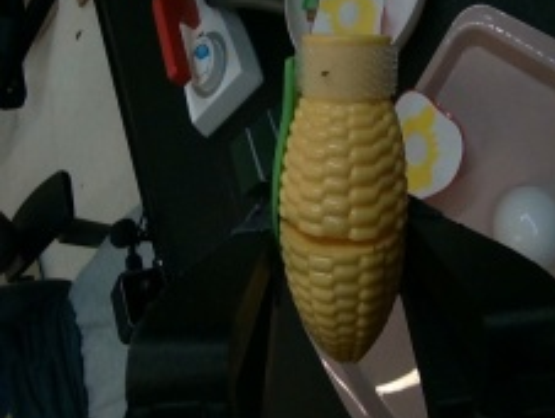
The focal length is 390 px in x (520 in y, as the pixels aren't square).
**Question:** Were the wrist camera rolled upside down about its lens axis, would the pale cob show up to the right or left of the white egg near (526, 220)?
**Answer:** right

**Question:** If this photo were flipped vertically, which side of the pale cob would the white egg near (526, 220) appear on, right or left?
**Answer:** right

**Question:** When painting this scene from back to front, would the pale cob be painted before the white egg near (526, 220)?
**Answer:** no

